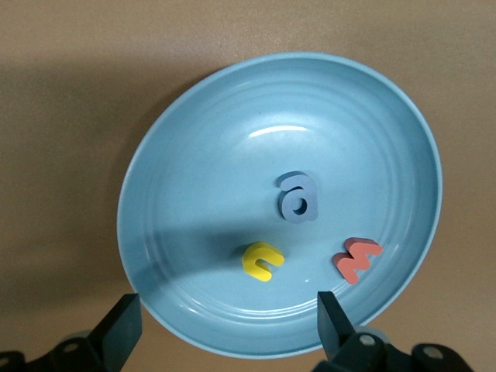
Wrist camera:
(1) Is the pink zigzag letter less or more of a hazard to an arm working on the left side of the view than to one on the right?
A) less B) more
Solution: A) less
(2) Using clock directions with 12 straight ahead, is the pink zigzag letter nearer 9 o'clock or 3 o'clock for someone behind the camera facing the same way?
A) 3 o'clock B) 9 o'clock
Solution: A) 3 o'clock
